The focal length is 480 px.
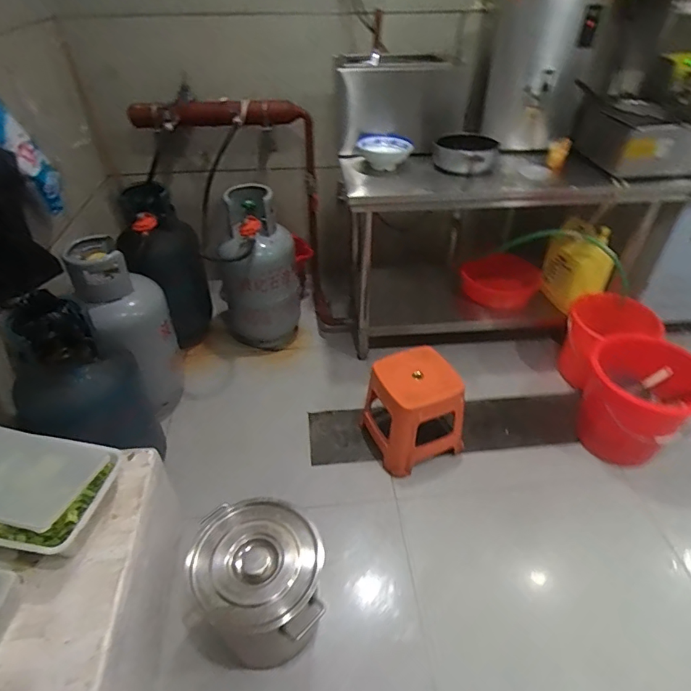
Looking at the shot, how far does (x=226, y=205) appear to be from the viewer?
1803 millimetres

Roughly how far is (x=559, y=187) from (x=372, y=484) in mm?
1164

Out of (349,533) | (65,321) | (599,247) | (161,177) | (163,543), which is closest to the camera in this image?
(65,321)

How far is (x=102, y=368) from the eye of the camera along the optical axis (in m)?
1.23

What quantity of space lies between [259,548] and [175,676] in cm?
37.2

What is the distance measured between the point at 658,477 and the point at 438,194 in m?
1.21

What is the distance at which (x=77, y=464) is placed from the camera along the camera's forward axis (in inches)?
42.54

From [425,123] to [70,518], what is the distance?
178.9 centimetres

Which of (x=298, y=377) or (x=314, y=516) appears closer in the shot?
(x=314, y=516)

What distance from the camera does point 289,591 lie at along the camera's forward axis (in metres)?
1.06

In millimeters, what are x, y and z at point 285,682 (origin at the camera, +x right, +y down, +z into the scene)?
(-145, 814, 1150)

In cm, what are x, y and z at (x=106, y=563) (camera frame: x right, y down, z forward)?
(-51.9, 47.3, 103.3)

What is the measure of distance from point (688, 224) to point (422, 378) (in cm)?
111.9

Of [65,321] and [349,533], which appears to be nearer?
[65,321]

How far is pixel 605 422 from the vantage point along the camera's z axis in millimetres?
1552

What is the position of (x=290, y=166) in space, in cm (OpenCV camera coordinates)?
(-24.4, -79.8, 212.7)

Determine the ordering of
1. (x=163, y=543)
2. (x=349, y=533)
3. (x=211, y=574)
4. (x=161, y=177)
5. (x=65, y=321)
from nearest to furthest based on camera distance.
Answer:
(x=211, y=574), (x=65, y=321), (x=163, y=543), (x=349, y=533), (x=161, y=177)

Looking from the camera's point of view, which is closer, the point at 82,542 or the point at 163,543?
the point at 82,542

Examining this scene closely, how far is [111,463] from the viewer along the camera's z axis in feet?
3.54

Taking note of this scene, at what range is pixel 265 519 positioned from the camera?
3.774 feet

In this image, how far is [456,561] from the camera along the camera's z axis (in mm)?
1402

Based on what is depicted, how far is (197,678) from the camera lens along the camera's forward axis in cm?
113.9

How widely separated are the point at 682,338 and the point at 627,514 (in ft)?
3.04
